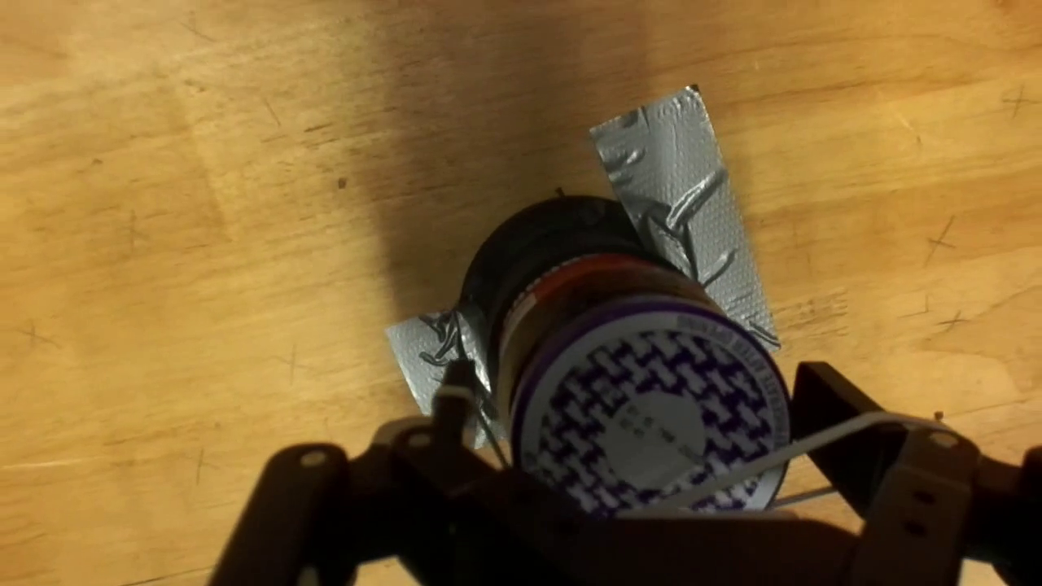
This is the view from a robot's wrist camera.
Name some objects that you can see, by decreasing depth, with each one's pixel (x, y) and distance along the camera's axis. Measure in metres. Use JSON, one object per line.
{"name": "silver duct tape", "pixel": [423, 346], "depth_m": 0.272}
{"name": "silver duct tape", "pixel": [662, 159], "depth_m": 0.259}
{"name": "black round holder", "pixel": [545, 235], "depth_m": 0.236}

